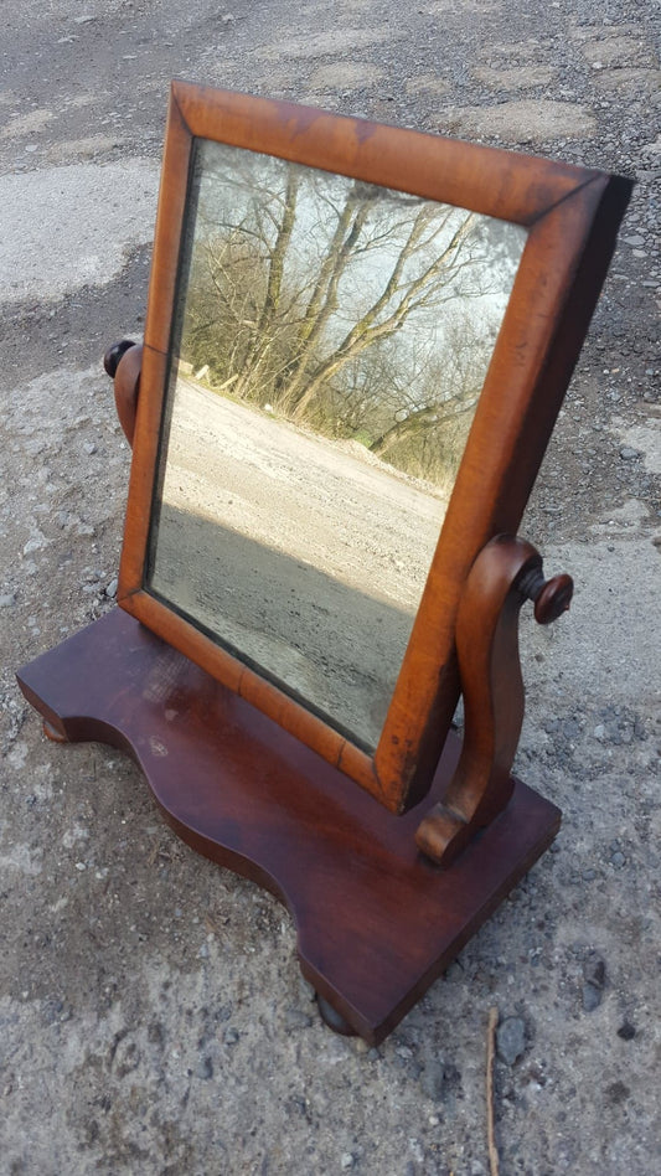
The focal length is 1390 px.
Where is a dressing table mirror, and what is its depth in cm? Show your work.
Location: (339, 521)
Opposite edges: (324, 1012), (354, 119)
Span in pixels = √((354 − 324)² + (1012 − 119)²) = 894 px
True span ≈ 63.9 cm
Depth = focal length × true span ÷ span in pixels = 1390 × 63.9 ÷ 894 = 99.4 cm
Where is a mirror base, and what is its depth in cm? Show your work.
Location: (279, 818)
Opposite edges: (52, 650), (465, 940)
Span in pixels = √((465 − 52)² + (940 − 650)²) = 505 px
True span ≈ 39.4 cm
Depth = focal length × true span ÷ span in pixels = 1390 × 39.4 ÷ 505 = 108.4 cm
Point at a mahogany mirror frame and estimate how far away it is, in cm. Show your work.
Location: (495, 428)
Opposite edges: (351, 775), (421, 135)
Span in pixels = √((421 − 351)² + (775 − 135)²) = 644 px
True span ≈ 40.9 cm
Depth = focal length × true span ÷ span in pixels = 1390 × 40.9 ÷ 644 = 88.3 cm
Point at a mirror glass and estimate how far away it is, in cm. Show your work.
Location: (319, 417)
Opposite edges: (294, 695), (339, 179)
Span in pixels = √((339 − 294)² + (695 − 179)²) = 518 px
True span ≈ 36.6 cm
Depth = focal length × true span ÷ span in pixels = 1390 × 36.6 ÷ 518 = 98.2 cm
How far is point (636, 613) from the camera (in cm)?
135.1
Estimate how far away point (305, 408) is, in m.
0.979
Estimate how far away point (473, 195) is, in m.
0.836
